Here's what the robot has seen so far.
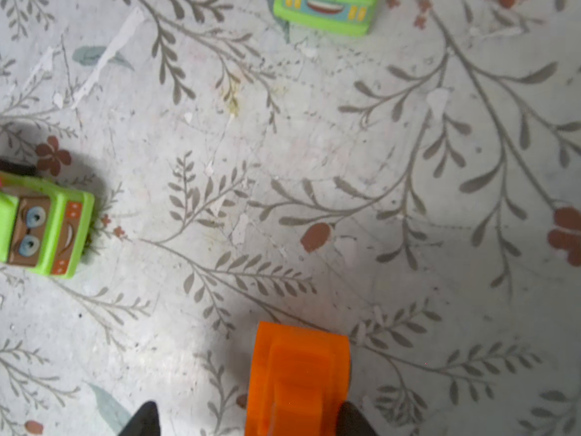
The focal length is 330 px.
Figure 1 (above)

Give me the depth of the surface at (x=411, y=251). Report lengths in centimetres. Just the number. 11.4
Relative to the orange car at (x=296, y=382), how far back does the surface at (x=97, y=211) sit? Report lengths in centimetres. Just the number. 2.8
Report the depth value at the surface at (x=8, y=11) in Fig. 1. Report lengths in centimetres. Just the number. 11.6
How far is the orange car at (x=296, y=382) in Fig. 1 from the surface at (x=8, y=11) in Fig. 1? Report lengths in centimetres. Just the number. 16.0
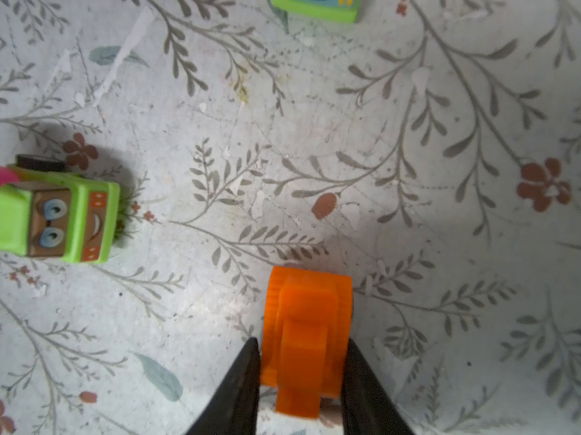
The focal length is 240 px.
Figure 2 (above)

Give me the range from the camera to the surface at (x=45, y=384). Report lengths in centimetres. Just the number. 11.6
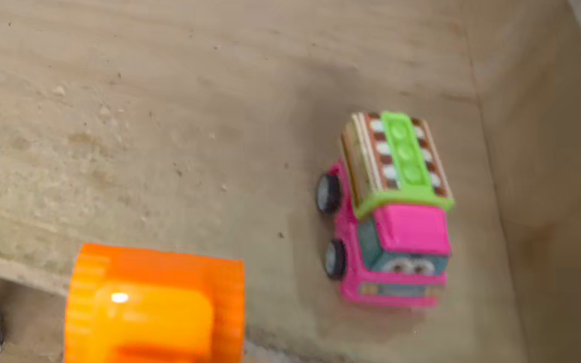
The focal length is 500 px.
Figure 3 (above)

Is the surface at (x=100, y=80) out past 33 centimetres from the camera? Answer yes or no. No.
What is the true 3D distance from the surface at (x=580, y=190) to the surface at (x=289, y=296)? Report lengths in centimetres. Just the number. 8.9
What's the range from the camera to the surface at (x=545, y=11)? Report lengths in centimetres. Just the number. 21.0
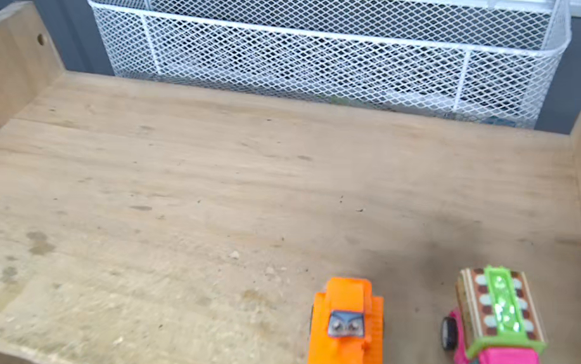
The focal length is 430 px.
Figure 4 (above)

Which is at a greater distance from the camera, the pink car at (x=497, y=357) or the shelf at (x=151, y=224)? shelf
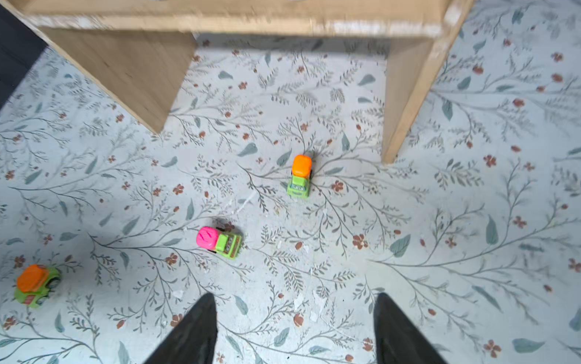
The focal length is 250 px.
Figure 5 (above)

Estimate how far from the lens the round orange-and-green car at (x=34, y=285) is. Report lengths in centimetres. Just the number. 34.2
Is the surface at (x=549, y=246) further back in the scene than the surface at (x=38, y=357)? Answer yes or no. No.
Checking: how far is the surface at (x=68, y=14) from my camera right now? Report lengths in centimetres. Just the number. 22.2
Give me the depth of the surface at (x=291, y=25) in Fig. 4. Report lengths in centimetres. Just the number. 44.7
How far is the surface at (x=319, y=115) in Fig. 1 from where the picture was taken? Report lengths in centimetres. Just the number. 11.4
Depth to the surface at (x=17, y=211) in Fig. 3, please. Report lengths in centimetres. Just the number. 15.3
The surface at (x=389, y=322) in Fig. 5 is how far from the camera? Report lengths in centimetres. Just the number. 8.5
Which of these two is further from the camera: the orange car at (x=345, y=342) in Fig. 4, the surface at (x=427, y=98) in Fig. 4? surface at (x=427, y=98) in Fig. 4
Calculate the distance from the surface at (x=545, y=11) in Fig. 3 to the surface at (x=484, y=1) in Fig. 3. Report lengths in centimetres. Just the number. 5.0
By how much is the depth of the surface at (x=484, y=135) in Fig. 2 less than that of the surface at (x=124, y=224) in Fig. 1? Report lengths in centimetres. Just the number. 3.0
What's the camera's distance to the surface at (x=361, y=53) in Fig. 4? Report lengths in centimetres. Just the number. 32.9
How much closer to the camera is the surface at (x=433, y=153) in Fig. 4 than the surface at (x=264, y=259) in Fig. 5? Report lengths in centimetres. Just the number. 8.2
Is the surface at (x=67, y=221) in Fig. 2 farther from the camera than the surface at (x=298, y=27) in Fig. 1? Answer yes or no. No.
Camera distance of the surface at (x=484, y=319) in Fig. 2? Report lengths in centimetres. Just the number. 9.2
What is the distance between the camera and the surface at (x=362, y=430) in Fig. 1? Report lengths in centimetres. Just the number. 8.3
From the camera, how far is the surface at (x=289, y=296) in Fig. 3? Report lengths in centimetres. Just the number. 16.9
